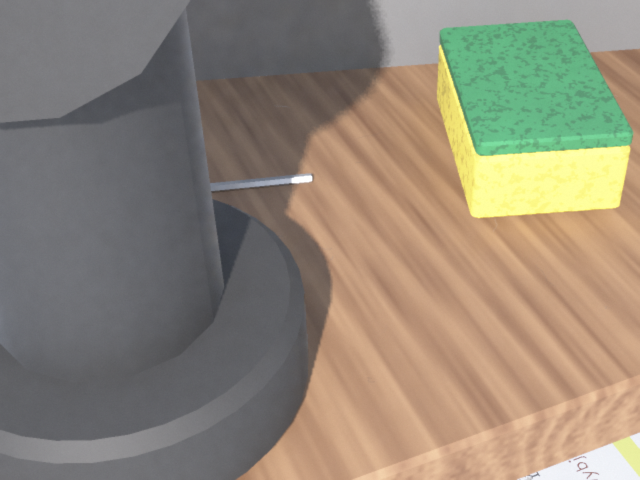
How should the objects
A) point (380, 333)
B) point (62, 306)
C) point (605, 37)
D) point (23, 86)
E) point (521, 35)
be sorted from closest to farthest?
point (23, 86) < point (62, 306) < point (380, 333) < point (521, 35) < point (605, 37)

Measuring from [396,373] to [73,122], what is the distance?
5.55 inches

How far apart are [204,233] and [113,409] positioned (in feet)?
0.171

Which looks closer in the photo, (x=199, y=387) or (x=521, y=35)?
(x=199, y=387)

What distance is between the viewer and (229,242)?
1.019 ft

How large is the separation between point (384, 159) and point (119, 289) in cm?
17.6

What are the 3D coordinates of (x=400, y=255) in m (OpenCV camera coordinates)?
(0.029, 0.006, 0.356)

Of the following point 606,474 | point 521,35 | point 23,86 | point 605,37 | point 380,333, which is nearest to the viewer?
point 23,86

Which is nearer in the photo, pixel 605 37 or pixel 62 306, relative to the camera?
pixel 62 306

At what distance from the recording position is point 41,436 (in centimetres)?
25.4

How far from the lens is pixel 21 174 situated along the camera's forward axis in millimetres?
224

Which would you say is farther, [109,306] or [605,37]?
[605,37]

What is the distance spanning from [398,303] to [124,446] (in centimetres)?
11.8

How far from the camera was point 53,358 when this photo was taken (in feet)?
0.867

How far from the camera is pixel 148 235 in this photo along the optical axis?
24.5 cm

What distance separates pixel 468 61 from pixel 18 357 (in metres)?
0.210

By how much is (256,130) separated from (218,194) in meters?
0.046

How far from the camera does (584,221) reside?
1.202 ft

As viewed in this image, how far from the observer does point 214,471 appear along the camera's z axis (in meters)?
0.271

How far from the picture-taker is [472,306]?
0.334 meters

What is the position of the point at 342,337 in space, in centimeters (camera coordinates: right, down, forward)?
(0.7, 3.2, 32.6)

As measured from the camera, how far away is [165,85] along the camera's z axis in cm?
23.0

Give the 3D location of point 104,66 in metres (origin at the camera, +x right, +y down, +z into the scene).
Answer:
(-0.042, -0.034, 0.192)
